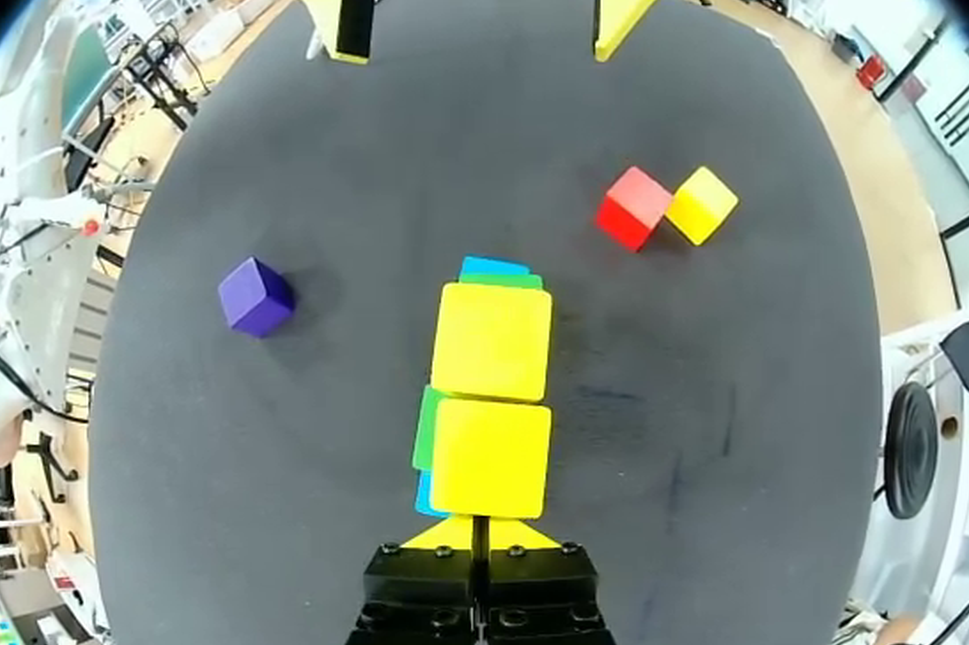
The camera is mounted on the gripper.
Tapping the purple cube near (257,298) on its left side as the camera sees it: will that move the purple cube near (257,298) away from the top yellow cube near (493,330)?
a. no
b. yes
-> a.
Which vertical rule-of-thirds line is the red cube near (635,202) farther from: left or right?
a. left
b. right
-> a.
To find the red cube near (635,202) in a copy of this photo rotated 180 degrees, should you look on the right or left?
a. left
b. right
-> a.
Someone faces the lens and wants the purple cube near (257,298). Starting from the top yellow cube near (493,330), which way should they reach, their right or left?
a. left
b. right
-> b.
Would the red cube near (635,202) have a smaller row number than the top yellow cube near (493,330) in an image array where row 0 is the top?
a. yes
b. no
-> a.
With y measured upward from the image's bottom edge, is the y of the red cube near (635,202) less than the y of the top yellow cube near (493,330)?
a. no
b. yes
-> a.
